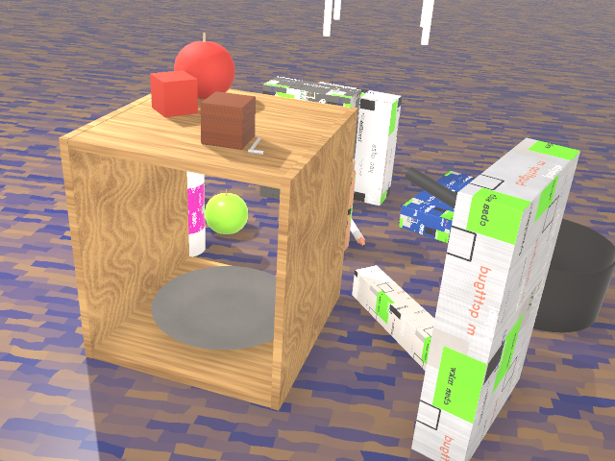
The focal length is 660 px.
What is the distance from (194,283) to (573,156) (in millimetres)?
511

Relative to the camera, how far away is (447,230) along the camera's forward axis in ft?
3.56

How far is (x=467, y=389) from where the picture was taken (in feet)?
2.02

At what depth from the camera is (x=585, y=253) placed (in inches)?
38.13

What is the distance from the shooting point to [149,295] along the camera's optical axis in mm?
890

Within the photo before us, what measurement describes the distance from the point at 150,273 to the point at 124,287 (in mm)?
63

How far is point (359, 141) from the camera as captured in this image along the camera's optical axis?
1.17 m

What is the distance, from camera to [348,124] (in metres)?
0.77

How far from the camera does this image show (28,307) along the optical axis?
0.87 meters

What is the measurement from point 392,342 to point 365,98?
476 millimetres

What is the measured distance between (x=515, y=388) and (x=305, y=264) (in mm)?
300

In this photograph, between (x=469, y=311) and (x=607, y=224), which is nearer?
(x=469, y=311)

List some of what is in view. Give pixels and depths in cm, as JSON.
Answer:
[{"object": "box", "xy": [395, 311], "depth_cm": 83.7}, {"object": "block", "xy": [174, 93], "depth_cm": 72.7}, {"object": "cube", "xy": [228, 120], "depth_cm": 64.8}]

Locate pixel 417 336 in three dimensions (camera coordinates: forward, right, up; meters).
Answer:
(0.800, 0.134, -0.129)

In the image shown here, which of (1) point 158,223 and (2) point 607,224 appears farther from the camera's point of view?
(2) point 607,224

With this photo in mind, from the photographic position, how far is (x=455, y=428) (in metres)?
0.64

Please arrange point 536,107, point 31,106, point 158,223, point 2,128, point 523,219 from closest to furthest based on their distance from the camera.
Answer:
point 523,219 → point 158,223 → point 2,128 → point 31,106 → point 536,107

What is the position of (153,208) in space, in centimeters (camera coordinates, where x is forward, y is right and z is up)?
(85.3, -20.0, 2.8)
